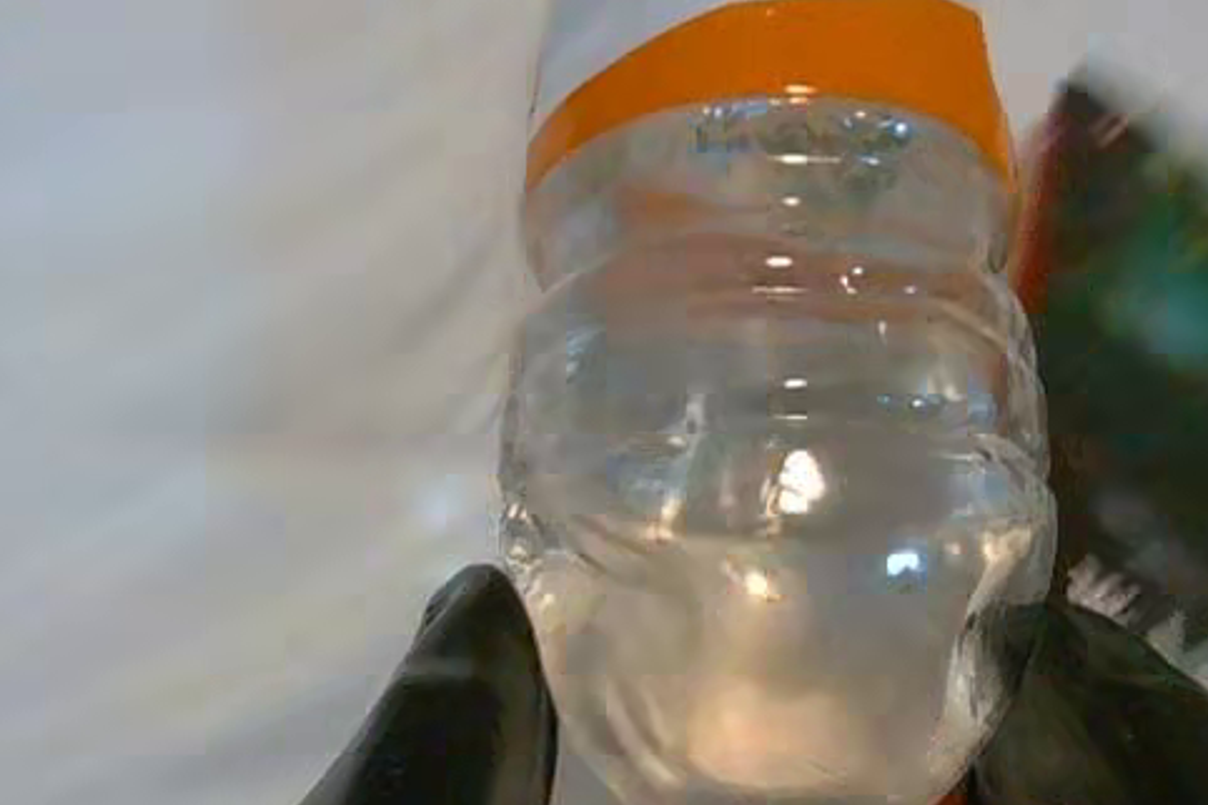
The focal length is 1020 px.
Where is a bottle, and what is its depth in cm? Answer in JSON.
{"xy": [778, 505], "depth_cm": 8.5}
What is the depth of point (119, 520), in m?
0.12
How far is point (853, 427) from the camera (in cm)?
8.6
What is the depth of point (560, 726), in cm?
10.2
